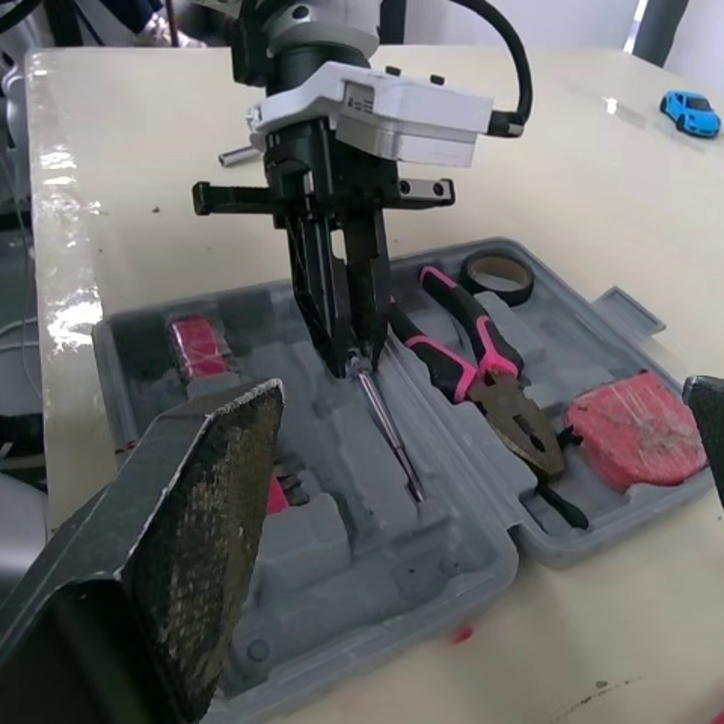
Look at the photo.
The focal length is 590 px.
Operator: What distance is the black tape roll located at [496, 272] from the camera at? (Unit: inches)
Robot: 13.9
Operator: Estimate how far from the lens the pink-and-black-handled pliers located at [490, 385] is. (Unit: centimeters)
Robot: 27.8
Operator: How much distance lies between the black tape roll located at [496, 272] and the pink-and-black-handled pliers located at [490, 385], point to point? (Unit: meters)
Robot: 0.100
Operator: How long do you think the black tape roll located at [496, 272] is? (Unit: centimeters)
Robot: 4.3
